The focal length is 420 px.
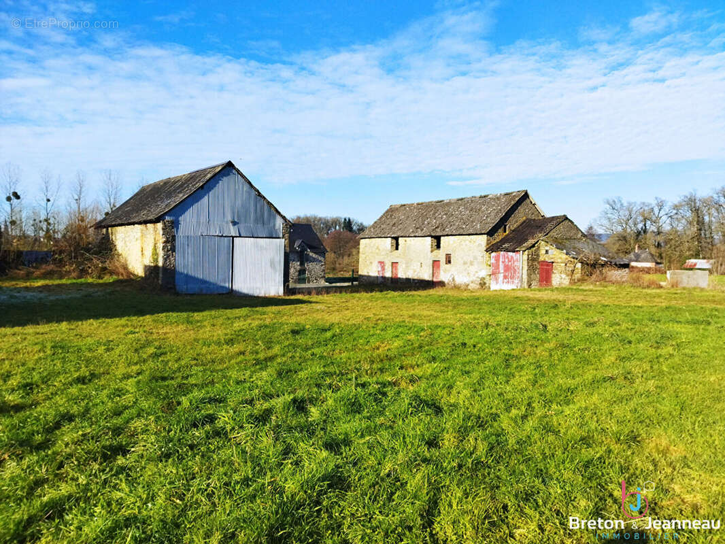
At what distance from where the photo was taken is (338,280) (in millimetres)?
41781

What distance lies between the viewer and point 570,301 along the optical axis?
59.2ft

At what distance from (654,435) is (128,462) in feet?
16.6

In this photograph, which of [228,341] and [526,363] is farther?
[228,341]

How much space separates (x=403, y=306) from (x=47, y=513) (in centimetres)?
1356

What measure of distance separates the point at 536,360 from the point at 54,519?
665 centimetres

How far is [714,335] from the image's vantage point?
9.52m

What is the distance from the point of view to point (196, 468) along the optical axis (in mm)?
3510

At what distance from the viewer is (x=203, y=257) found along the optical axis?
19.8 m

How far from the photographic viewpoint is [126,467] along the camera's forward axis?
3594 millimetres

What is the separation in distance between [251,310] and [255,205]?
355 inches

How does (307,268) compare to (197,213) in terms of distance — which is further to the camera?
(307,268)

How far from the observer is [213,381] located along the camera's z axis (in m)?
5.75

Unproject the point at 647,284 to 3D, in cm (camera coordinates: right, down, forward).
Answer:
(1699, 75, 2480)

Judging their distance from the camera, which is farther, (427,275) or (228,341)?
(427,275)

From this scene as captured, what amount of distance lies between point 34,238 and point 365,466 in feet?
124

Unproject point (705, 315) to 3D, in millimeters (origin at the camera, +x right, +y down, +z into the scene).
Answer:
(11079, 1394, 13414)

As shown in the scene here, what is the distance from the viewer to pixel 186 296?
60.3ft

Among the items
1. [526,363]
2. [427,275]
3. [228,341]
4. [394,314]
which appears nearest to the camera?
[526,363]

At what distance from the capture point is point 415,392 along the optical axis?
5355 millimetres

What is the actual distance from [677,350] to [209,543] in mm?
8855

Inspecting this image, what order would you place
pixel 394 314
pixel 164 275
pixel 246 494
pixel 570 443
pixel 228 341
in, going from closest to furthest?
pixel 246 494
pixel 570 443
pixel 228 341
pixel 394 314
pixel 164 275

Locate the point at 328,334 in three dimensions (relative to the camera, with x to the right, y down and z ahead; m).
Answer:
(-0.76, 1.39, 9.16)
